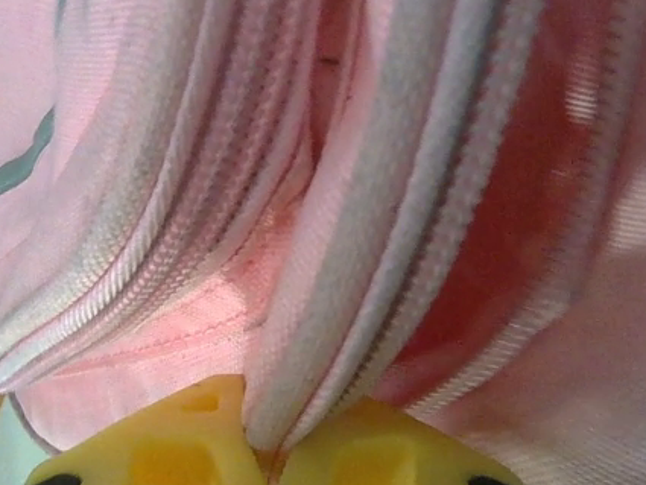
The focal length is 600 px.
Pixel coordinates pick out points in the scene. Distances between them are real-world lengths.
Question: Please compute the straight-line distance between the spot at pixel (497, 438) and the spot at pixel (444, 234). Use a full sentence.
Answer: The spot at pixel (444, 234) lies at a distance from the spot at pixel (497, 438) of about 4.0 cm.

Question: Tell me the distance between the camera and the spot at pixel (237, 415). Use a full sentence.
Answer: The spot at pixel (237, 415) lies at roughly 8.0 cm from the camera.

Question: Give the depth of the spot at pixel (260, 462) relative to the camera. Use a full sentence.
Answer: The estimated depth of the spot at pixel (260, 462) from the camera is 6.9 cm.

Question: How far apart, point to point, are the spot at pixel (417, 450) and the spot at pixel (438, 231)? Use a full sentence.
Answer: The segment joining the spot at pixel (417, 450) and the spot at pixel (438, 231) has a length of 2.6 cm.

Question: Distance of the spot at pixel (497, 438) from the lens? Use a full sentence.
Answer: The spot at pixel (497, 438) sits 9.0 cm from the camera.

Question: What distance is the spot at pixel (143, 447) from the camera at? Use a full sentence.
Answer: From where the picture was taken, the spot at pixel (143, 447) is about 7.1 cm away.

